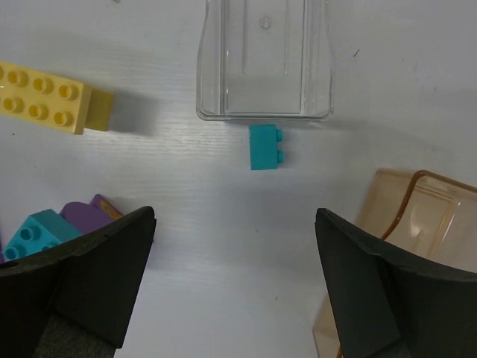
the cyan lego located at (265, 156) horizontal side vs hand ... right
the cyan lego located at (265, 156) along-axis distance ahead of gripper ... 64 millimetres
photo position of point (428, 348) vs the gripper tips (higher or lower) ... lower
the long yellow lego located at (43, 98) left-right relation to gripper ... left
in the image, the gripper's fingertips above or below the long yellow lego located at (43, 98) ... below
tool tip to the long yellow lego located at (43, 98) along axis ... 67 millimetres
